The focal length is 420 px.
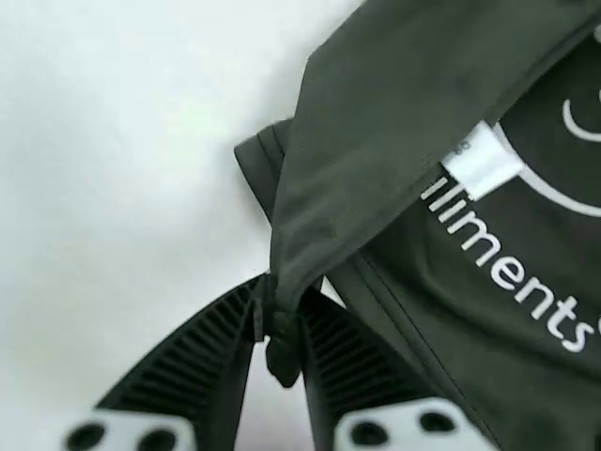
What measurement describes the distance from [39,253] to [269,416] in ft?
0.482

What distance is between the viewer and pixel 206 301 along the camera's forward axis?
212 millimetres

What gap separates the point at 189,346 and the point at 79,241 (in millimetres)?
149

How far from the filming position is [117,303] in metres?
0.221

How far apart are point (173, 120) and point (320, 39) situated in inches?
2.93

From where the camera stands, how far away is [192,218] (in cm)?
20.3

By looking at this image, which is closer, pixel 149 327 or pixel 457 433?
pixel 457 433

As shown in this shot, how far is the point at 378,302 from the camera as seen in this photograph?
0.193 metres

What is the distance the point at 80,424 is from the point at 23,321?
0.200 meters

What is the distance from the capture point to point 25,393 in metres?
0.247

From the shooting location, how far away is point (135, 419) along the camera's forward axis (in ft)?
0.242

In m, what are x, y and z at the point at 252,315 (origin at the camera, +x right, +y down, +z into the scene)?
(-0.013, 0.024, 0.115)

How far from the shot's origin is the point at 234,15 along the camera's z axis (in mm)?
178

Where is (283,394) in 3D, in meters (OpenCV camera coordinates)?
(-0.008, 0.086, 0.218)

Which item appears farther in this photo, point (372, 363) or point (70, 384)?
point (70, 384)

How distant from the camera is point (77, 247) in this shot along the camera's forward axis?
0.217 metres

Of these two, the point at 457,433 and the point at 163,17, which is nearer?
the point at 457,433
